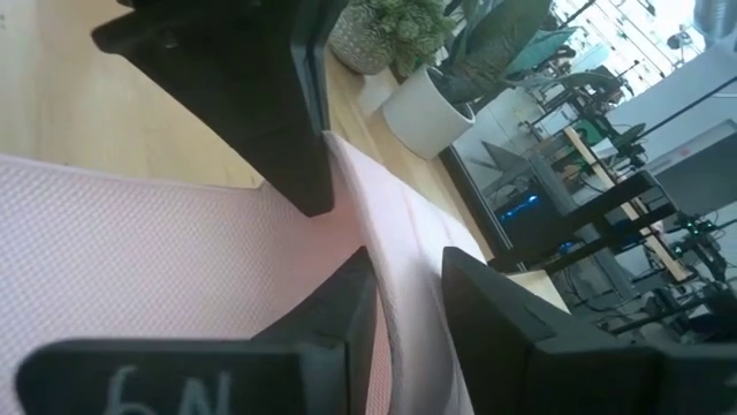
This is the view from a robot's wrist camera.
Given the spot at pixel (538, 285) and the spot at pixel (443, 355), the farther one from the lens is the spot at pixel (538, 285).
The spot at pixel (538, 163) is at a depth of 3.1 m.
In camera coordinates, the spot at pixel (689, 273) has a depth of 2.5 m.
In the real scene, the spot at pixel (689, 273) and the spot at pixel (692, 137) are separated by 1.4 m, point to point.
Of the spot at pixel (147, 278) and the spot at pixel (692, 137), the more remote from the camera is the spot at pixel (692, 137).
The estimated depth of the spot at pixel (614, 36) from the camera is 3.6 m.
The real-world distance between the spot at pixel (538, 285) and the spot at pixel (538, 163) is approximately 3.0 m.
